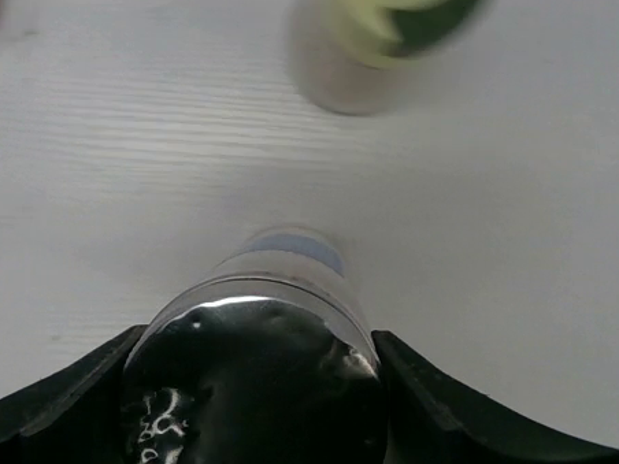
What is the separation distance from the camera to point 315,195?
0.262 m

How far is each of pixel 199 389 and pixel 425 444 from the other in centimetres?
4.3

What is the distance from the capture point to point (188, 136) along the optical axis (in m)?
0.253

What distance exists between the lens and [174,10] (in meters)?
0.247

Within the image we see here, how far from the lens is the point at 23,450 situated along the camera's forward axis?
69 millimetres

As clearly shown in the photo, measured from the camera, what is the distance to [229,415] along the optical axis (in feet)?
0.330

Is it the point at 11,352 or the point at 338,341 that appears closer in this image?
the point at 338,341

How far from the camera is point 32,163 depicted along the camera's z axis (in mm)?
246

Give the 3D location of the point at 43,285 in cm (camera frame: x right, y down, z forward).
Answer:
(-13.0, 2.6, 25.2)

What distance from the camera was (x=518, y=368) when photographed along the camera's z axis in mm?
282

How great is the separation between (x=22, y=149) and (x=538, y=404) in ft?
0.955

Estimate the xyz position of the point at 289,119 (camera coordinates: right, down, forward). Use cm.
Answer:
(-1.0, -5.2, 25.7)

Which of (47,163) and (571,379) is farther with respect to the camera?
(571,379)

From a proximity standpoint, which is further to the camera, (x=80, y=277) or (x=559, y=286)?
(x=559, y=286)

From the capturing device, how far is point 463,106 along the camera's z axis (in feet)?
0.871

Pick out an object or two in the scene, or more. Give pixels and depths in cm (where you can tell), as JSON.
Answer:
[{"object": "yellow-green-capped shaker", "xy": [390, 10], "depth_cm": 15.5}, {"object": "clear silver-lidded jar", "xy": [254, 420]}]

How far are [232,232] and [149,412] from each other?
16.2 centimetres

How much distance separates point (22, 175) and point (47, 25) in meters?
0.069
